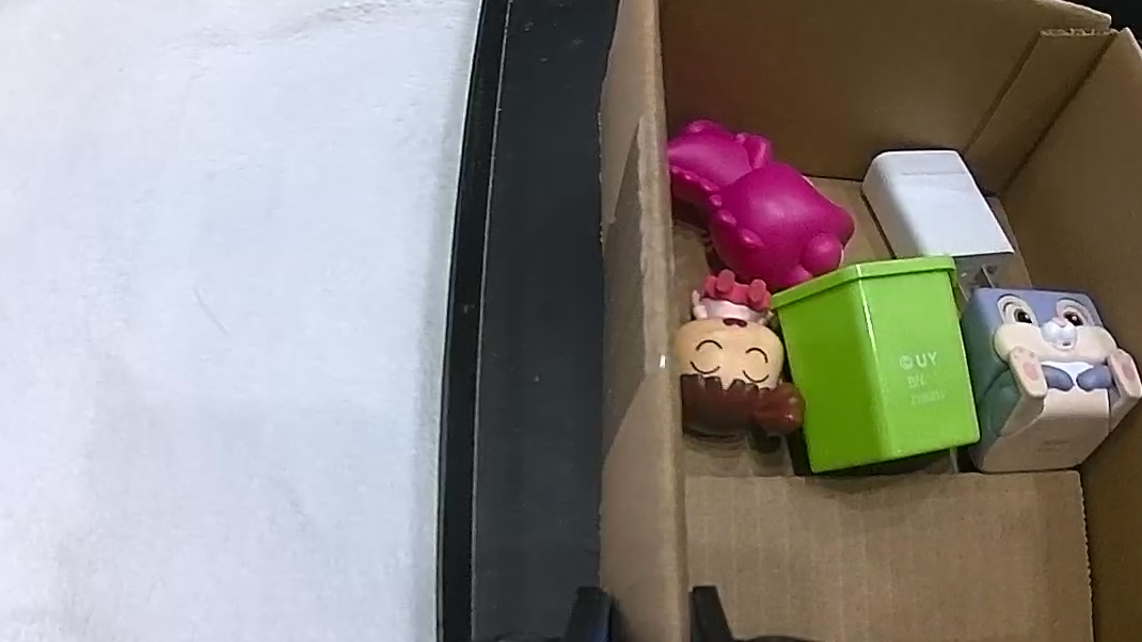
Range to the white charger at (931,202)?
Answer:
about 24.5 cm
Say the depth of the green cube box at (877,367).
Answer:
about 19.2 cm
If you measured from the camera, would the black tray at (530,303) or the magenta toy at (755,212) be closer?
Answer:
the magenta toy
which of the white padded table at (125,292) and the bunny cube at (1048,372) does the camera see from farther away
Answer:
the white padded table
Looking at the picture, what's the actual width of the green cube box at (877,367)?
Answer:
about 4.7 cm
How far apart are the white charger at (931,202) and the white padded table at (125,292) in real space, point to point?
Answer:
about 28.5 cm
